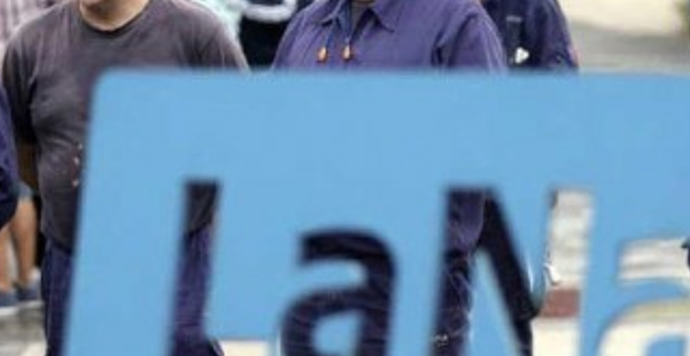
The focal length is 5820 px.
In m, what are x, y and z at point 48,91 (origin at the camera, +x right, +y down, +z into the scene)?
(-0.73, -0.21, 14.35)

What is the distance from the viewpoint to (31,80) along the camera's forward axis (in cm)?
1445

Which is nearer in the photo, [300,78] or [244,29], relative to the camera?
[300,78]

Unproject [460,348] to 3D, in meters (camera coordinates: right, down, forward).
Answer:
(0.27, 0.40, 13.58)

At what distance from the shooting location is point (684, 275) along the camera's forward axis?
25.2m

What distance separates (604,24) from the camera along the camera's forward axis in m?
62.6

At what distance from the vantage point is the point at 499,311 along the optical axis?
28.1 feet

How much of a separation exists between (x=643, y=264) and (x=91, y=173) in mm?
17873

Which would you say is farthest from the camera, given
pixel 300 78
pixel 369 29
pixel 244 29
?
pixel 244 29

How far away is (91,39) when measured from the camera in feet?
47.0

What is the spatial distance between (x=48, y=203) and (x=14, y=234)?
12.4m

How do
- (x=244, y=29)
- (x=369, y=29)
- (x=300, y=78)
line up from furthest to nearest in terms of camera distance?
(x=244, y=29) → (x=369, y=29) → (x=300, y=78)

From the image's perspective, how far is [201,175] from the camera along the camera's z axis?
8591mm

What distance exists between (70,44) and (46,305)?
2.20ft

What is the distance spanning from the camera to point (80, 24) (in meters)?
14.4

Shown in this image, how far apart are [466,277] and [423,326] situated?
16.8 feet

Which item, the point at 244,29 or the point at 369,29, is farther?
the point at 244,29

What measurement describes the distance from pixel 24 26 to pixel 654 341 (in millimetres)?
5970

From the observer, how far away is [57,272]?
14.1 meters

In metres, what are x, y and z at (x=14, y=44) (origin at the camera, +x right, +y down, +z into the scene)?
(-0.83, -0.33, 14.57)

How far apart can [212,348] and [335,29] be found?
50.1 inches

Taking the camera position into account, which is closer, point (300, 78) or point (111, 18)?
point (300, 78)

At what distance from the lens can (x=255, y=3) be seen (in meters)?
27.3
